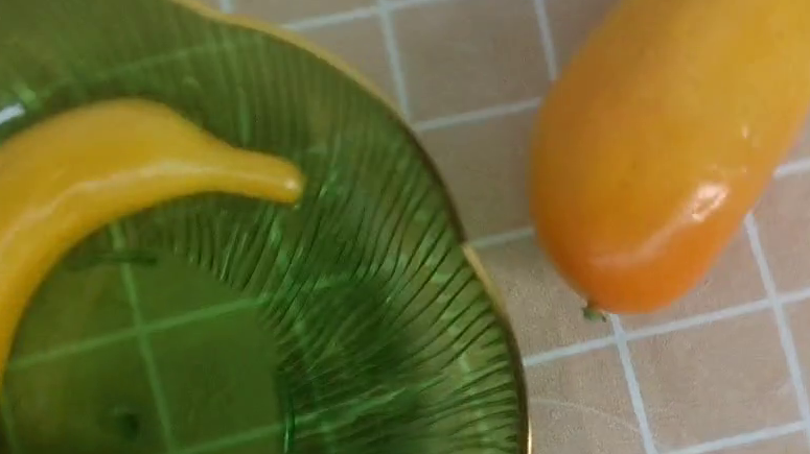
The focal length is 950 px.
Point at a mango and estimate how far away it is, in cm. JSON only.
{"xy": [674, 125], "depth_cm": 26.2}
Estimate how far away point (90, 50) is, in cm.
28.3
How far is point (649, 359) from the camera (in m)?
0.311
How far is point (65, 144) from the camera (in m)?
0.259
